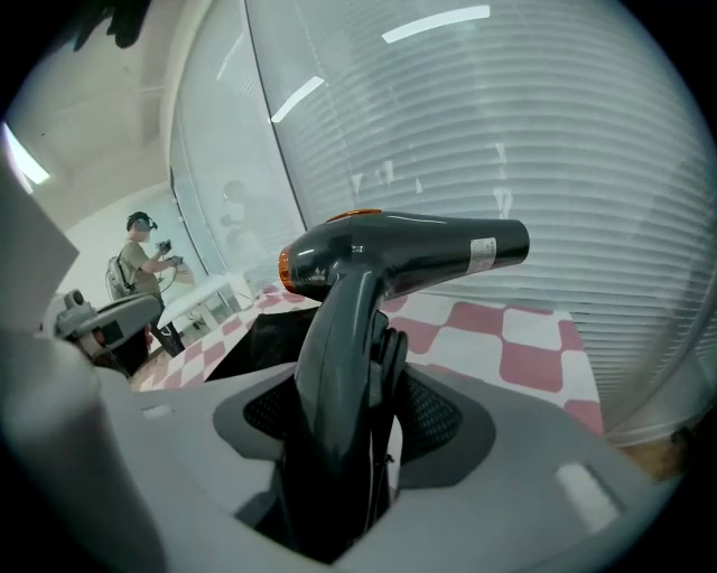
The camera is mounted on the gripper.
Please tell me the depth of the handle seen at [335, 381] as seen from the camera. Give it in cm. 7.8 centimetres
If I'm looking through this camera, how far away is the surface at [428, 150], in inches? 8.1 inches
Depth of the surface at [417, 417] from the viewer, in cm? 7.9 centimetres
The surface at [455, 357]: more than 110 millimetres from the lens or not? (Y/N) Y
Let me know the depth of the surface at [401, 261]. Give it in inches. 4.4 inches
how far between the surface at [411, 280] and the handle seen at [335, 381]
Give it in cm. 8.1 centimetres
